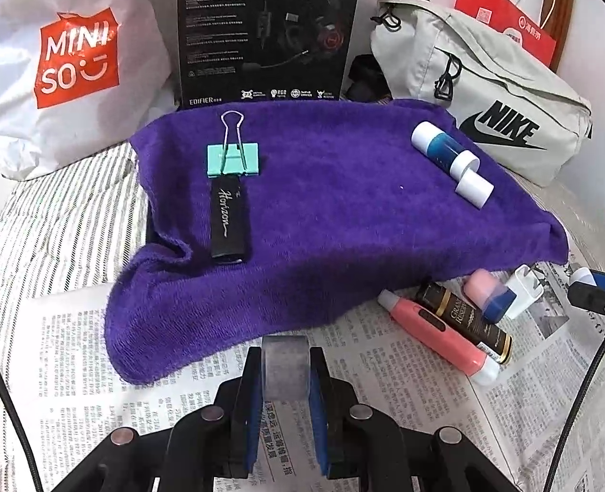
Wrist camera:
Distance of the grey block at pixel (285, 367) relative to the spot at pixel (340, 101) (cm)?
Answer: 28.1 centimeters.
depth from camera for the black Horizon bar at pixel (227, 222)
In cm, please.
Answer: 18.2 centimeters.
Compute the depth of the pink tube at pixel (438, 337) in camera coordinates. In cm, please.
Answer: 14.7 centimeters.
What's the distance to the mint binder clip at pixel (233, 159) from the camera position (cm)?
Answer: 22.9 centimeters.
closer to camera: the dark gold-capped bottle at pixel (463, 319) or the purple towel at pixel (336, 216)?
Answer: The dark gold-capped bottle.
